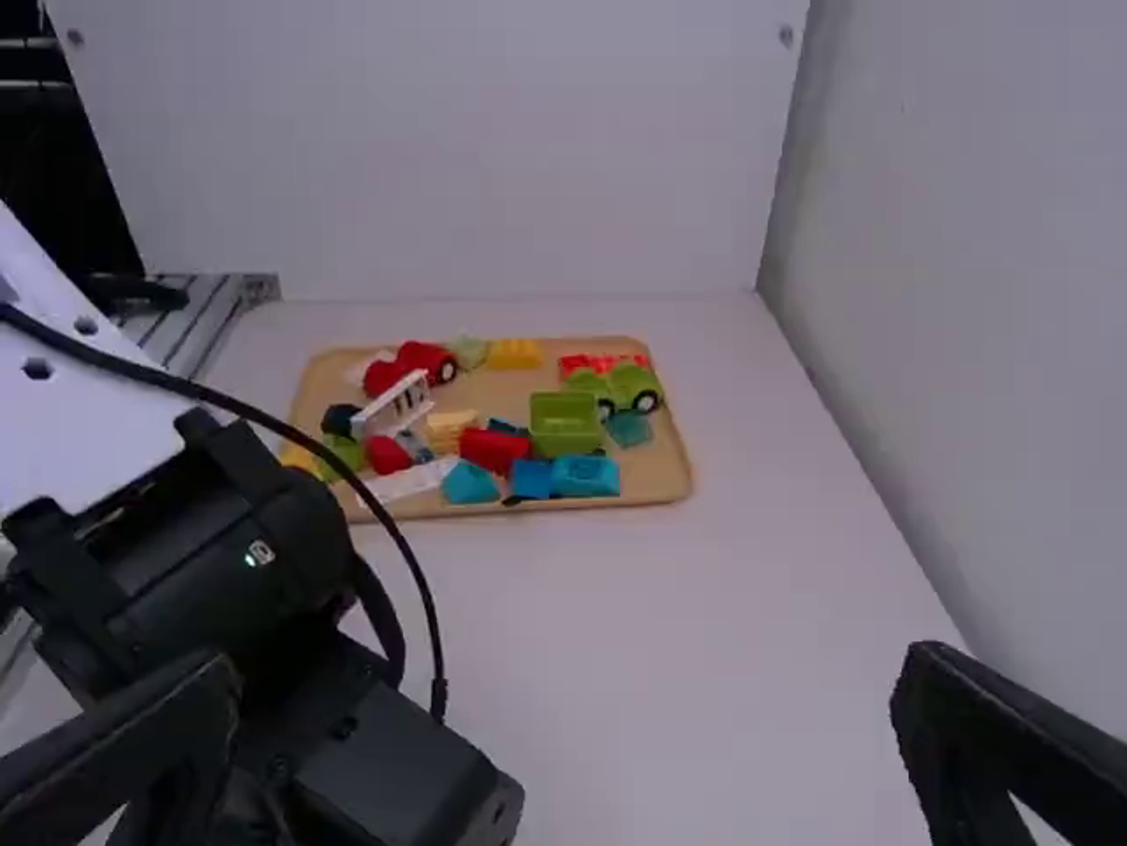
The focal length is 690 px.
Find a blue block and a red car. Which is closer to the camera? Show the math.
Blue block: at (576, 474), depth ≈ 60.3 cm
Red car: at (435, 360), depth ≈ 72.7 cm
Compare the depths: 60.3 < 72.7
Closer: blue block
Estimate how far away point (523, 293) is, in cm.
90.9
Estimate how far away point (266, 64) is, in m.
0.722
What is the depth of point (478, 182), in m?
0.815
